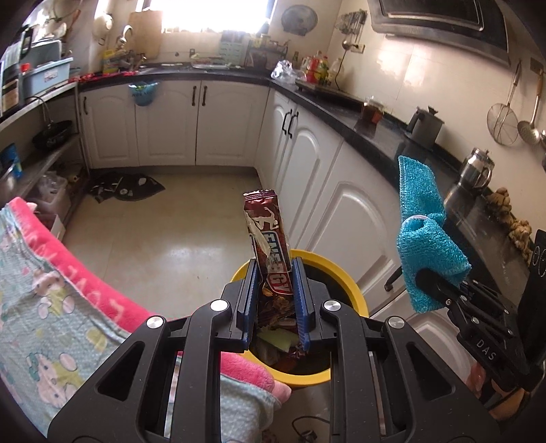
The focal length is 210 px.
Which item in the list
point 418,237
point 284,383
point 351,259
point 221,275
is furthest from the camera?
point 221,275

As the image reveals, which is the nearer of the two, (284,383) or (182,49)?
(284,383)

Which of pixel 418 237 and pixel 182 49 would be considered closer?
pixel 418 237

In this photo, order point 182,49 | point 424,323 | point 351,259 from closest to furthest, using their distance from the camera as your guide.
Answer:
point 424,323
point 351,259
point 182,49

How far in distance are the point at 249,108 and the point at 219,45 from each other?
0.721 metres

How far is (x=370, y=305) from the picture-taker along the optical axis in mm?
422

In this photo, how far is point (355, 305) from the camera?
1.202 ft

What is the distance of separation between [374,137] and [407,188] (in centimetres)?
33.7

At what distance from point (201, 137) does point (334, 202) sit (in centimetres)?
100.1

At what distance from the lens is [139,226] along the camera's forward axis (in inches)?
38.68

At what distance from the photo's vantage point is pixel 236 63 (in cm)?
130.6

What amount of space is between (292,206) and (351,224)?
0.390 meters

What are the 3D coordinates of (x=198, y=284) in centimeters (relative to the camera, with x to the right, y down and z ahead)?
(-32.1, 29.4, 84.2)

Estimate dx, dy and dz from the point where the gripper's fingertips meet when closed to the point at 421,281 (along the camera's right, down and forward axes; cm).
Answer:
(12.5, 2.0, 0.8)

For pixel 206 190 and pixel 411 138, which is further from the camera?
pixel 206 190

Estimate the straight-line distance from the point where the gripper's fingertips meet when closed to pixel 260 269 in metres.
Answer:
0.020

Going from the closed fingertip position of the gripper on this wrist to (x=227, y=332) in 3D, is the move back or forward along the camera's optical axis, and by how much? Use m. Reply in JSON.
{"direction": "back", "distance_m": 0.065}

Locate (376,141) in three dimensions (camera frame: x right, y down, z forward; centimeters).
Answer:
(23.7, -17.2, 41.6)

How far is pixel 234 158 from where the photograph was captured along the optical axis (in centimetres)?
138.2

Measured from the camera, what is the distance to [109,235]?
0.873 meters

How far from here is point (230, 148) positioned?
1.321m

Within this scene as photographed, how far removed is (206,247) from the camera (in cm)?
100.4

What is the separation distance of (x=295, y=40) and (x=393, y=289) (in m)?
1.820

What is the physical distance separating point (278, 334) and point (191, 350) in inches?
18.18

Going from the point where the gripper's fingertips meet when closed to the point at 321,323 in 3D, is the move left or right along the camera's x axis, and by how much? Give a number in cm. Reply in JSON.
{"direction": "right", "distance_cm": 1.9}

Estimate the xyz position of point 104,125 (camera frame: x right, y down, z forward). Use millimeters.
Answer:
(-1059, -580, 914)

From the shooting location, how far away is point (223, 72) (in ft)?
3.326
